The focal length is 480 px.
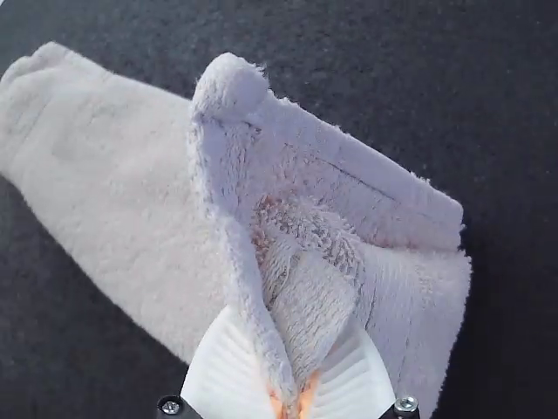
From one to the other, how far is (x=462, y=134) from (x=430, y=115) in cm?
1.7

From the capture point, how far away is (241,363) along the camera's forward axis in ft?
0.372

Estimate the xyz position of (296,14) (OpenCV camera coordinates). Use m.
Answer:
(0.006, -0.114, 0.246)

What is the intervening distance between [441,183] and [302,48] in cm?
10.3

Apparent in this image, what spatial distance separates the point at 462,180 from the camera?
19.0 centimetres

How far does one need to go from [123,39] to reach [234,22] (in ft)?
0.278

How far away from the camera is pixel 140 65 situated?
0.274m

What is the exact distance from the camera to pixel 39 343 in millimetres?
238

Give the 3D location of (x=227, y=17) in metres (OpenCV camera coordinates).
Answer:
(-0.035, -0.121, 0.262)

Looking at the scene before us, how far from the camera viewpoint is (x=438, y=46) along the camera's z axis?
0.210 meters

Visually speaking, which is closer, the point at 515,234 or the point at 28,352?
the point at 515,234

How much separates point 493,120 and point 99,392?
233 millimetres

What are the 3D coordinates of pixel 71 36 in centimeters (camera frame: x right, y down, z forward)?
(-16.8, -14.3, 31.4)

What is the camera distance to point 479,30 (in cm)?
20.6

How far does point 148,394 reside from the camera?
8.17 inches

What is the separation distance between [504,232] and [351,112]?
0.292 feet

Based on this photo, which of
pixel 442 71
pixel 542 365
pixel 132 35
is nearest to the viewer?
pixel 542 365

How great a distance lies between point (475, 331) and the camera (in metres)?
0.171

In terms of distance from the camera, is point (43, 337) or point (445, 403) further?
point (43, 337)

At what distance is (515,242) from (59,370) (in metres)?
0.239

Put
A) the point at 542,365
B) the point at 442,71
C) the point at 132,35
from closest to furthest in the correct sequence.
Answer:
the point at 542,365
the point at 442,71
the point at 132,35

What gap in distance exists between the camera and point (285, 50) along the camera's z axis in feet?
0.786

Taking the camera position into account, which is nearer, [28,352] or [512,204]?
[512,204]
